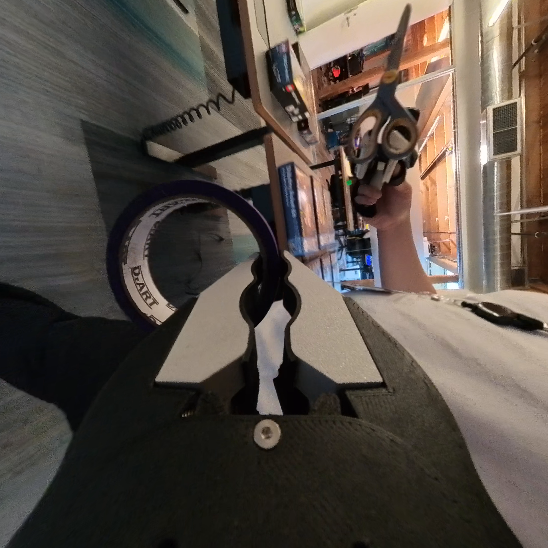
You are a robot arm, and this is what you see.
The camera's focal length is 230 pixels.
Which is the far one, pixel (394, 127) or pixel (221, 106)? Pixel (221, 106) is deeper.
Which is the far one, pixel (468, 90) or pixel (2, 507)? Pixel (468, 90) is deeper.
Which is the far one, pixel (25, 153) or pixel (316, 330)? Pixel (25, 153) is deeper.
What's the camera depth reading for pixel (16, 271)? I'd say 69.6 centimetres.
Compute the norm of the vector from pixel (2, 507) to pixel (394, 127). My estimate is 127.7 centimetres.
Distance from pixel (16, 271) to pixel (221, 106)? About 174.1 centimetres apart.
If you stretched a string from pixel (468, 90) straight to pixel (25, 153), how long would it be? Best guess: 557.9 centimetres.
